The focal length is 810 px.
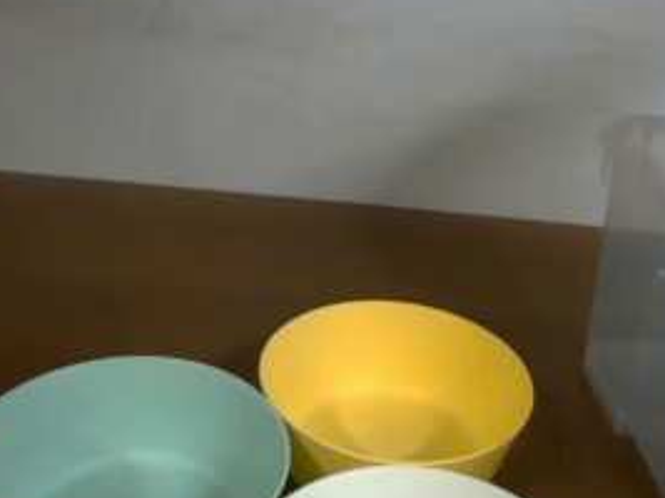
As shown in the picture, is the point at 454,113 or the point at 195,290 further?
the point at 454,113

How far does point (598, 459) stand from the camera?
1.240 ft

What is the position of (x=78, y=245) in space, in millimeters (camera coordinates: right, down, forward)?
(-165, -2, 539)

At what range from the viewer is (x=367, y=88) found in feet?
1.941

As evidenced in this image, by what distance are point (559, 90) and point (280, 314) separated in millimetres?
267

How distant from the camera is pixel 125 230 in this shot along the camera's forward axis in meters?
0.562

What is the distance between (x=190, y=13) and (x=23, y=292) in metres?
0.227

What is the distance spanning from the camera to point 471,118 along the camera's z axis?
0.595 meters

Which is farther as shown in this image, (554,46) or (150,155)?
(150,155)

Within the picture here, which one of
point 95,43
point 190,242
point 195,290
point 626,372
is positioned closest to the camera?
point 626,372

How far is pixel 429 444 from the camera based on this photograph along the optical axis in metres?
0.377

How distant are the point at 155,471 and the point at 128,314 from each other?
0.143 metres

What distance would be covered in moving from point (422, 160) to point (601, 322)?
0.232 meters

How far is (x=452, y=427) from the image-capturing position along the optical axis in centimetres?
38.2

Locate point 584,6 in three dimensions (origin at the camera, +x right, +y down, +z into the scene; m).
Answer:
(0.173, -0.166, 0.556)

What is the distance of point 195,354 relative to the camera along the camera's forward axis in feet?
1.431

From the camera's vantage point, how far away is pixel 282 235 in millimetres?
570

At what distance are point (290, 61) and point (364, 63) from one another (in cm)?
5.3

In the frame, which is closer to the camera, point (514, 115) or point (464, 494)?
point (464, 494)

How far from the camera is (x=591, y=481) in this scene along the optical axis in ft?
1.191

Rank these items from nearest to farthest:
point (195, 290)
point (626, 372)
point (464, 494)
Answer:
1. point (464, 494)
2. point (626, 372)
3. point (195, 290)

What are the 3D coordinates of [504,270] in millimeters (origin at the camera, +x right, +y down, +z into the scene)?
(117, 15, 544)

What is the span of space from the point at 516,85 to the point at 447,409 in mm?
285
